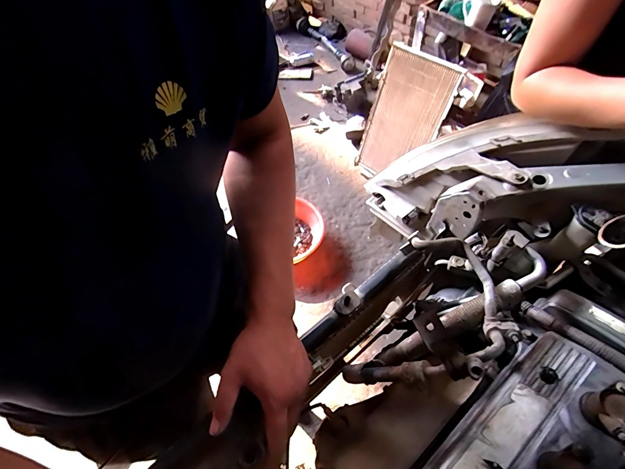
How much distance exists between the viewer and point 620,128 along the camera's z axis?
448mm

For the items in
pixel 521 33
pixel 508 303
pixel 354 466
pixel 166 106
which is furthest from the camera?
pixel 521 33

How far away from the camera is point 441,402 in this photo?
499 millimetres

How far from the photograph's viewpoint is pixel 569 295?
0.461m

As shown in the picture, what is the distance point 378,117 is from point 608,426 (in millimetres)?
1489

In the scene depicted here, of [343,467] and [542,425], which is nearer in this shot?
[542,425]

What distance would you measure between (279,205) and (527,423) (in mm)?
382

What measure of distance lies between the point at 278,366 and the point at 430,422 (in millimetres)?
254

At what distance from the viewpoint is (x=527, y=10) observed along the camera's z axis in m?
1.243

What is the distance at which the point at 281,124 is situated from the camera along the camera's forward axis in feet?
1.478

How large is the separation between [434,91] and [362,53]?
1138mm

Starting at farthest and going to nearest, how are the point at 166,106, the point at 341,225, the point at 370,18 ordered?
the point at 370,18
the point at 341,225
the point at 166,106

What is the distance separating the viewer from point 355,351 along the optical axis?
35.22 inches

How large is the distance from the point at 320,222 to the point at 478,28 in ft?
3.052

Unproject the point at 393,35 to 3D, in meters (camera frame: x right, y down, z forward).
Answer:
(0.516, -1.259, 2.181)

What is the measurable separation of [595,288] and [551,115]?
0.280 m

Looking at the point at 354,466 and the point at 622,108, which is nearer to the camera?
the point at 622,108

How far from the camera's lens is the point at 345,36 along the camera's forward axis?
248.3 centimetres

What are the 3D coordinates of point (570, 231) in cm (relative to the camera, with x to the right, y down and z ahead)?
(37.5, -0.4, 50.0)

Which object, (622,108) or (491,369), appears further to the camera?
(491,369)

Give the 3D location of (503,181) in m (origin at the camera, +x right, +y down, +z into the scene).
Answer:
(0.288, -0.080, 0.518)

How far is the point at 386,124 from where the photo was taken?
1.630 metres

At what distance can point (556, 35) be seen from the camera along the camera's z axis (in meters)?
0.484
